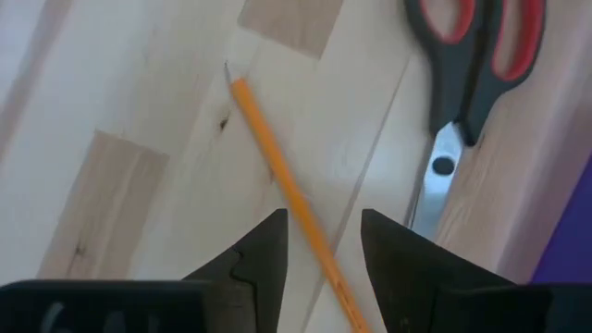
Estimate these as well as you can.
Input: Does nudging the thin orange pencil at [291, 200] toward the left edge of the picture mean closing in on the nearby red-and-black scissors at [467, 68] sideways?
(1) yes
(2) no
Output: (2) no
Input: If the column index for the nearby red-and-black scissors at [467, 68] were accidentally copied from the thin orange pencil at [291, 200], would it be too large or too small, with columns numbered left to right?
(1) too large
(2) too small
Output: (2) too small
